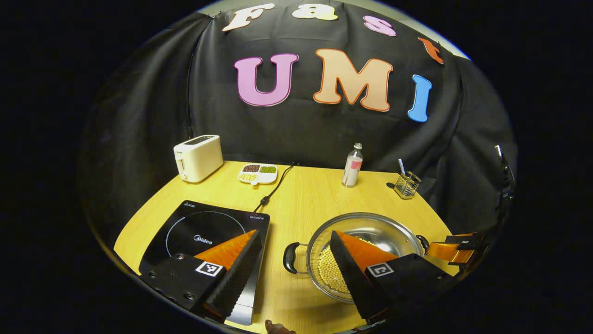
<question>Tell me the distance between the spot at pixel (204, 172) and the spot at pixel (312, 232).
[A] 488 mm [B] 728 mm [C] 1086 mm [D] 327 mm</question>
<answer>A</answer>
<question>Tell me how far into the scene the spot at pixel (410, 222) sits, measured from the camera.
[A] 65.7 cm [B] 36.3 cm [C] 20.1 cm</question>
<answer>B</answer>
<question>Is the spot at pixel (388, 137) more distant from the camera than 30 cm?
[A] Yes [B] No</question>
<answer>A</answer>
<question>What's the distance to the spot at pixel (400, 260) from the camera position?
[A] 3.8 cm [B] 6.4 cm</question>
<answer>B</answer>
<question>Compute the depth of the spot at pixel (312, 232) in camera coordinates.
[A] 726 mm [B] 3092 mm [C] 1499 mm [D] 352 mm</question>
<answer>D</answer>
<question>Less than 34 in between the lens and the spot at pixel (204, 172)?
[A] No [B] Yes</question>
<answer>B</answer>
